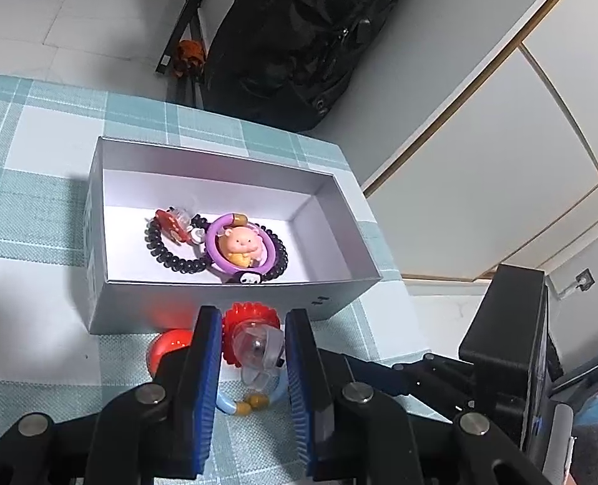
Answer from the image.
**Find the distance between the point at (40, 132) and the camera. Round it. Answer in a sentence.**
From the viewpoint of this photo, the point at (40, 132) is 0.24 m away.

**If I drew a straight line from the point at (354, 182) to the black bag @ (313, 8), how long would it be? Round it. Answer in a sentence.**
The vector from the point at (354, 182) to the black bag @ (313, 8) has a length of 0.24 m.

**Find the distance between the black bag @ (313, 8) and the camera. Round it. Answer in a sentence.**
The depth of the black bag @ (313, 8) is 0.44 m.

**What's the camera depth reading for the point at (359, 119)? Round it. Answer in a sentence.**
In camera coordinates, the point at (359, 119) has a depth of 0.56 m.

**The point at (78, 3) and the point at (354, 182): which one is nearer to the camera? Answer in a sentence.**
When the point at (78, 3) and the point at (354, 182) are compared by distance to the camera, the closer is the point at (354, 182).

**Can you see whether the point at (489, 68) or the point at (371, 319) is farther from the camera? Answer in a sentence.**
Measured from the camera, the farther of the point at (489, 68) and the point at (371, 319) is the point at (489, 68).

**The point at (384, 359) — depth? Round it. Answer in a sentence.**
In this image, the depth of the point at (384, 359) is roughly 0.31 m.

